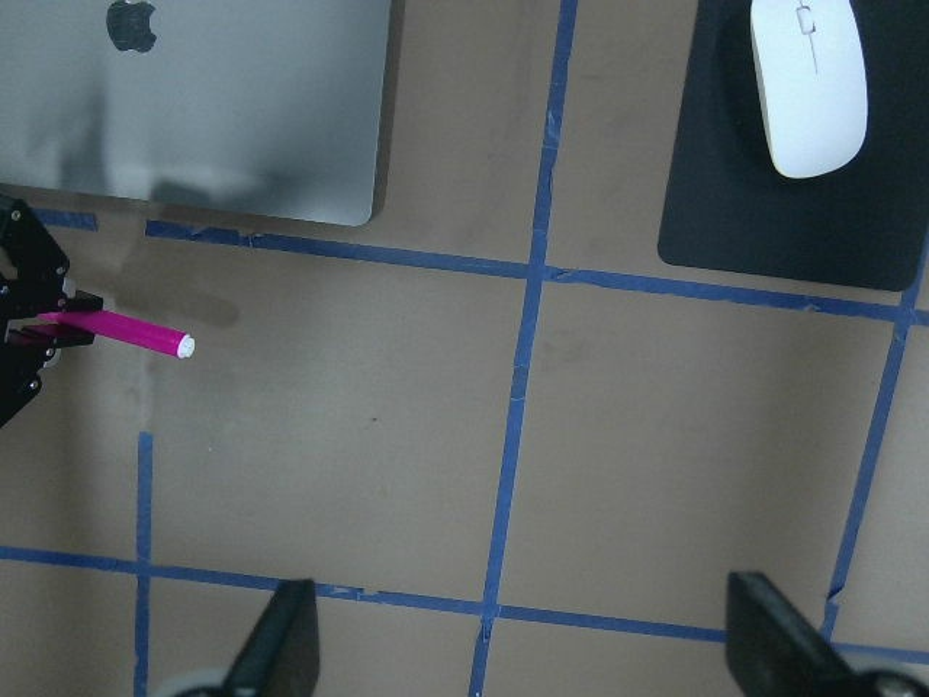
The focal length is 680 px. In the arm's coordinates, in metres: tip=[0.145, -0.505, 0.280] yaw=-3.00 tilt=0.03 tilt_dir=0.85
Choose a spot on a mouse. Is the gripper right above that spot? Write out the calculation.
Mouse: pixel (807, 51)
Going straight down, the gripper lands at: (496, 379)
Gap right in the image: about 0.178 m
Gap up in the image: about 0.190 m
Image right, in the arm's axes = (cos(yaw), sin(yaw)) = (cos(-3.00), sin(-3.00)) = (-0.990, -0.141)
Image up, in the arm's axes = (-sin(yaw), cos(yaw)) = (0.141, -0.990)
Move = gap right * image right + gap up * image up = 0.178 * (-0.990, -0.141) + 0.190 * (0.141, -0.990) = (-0.149, -0.213) m
New position = tip + move = (0.145, -0.505) + (-0.149, -0.213) = (-0.004, -0.718) m
Length of the move = sqrt((-0.149)^2 + (-0.213)^2) = 0.260 m
Lined up (within 0.02 m)? 0.260 >= 0.02, so no
